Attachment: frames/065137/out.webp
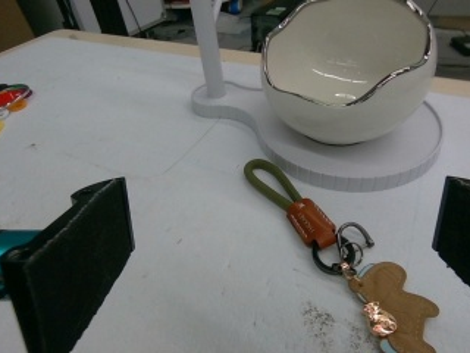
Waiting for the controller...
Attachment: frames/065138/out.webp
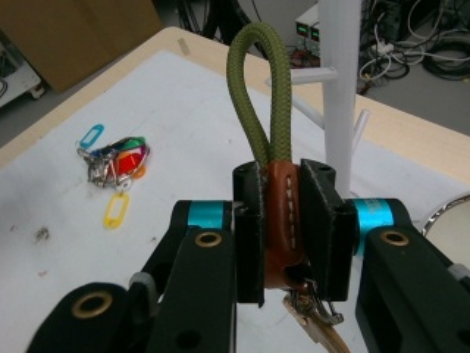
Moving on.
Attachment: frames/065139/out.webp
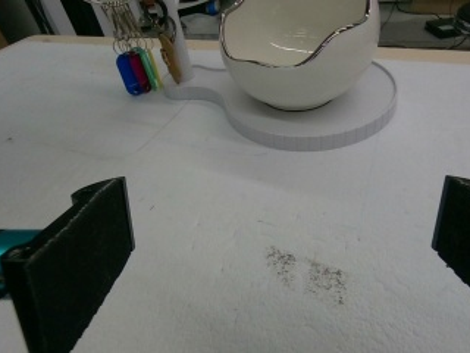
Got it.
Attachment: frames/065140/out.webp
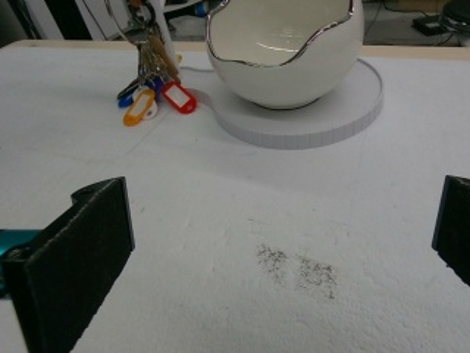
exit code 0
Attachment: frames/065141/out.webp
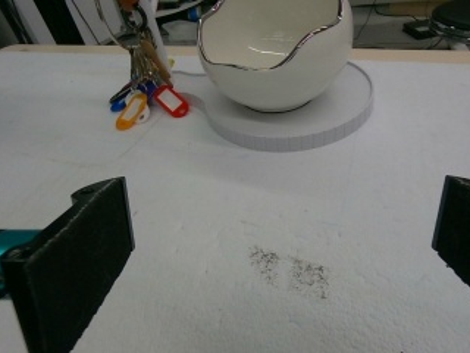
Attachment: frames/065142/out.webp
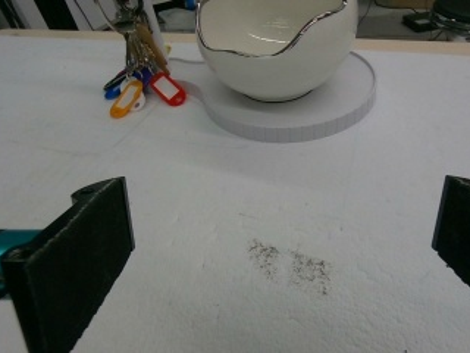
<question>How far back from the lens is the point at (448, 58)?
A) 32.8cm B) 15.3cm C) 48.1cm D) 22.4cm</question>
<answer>A</answer>
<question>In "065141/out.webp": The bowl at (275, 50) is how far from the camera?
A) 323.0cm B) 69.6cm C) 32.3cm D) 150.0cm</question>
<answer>C</answer>
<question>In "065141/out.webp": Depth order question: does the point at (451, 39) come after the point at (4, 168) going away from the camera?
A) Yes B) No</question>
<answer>A</answer>
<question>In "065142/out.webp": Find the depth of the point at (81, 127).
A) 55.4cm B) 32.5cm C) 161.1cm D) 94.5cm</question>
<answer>B</answer>
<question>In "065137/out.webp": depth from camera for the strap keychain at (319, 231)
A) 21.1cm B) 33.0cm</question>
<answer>A</answer>
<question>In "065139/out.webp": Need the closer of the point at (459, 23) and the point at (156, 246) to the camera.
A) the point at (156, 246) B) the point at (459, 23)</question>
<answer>A</answer>
